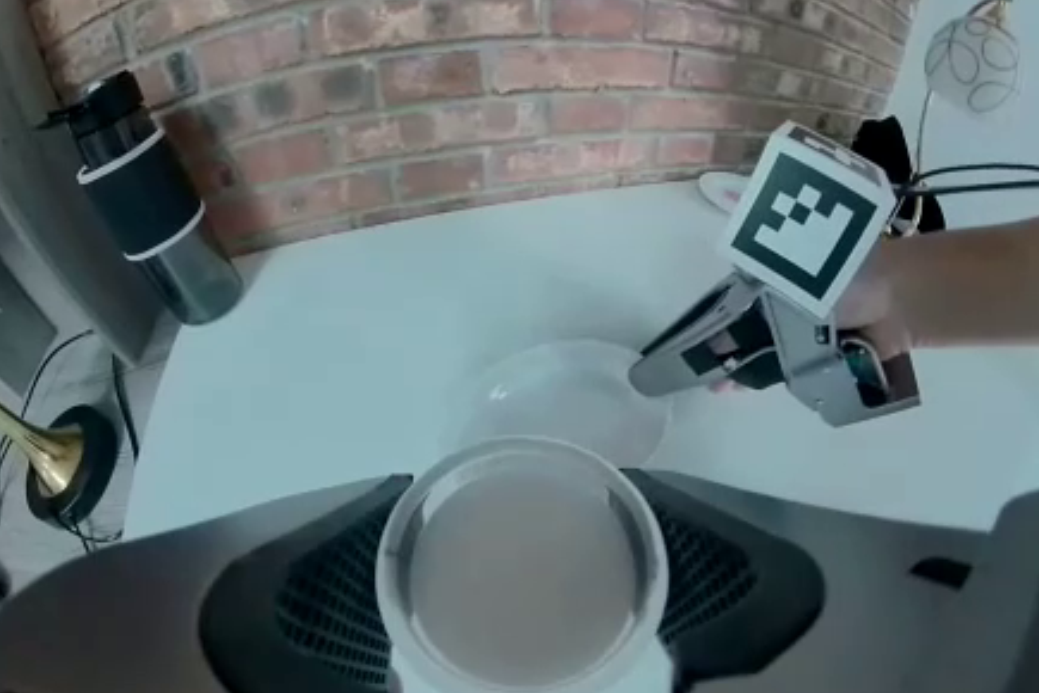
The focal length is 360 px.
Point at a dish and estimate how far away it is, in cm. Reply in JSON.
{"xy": [555, 400], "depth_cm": 27.0}
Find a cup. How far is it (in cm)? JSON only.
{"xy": [519, 572], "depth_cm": 6.6}
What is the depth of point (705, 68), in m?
0.407
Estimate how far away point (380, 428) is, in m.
0.253
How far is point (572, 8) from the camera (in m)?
0.322
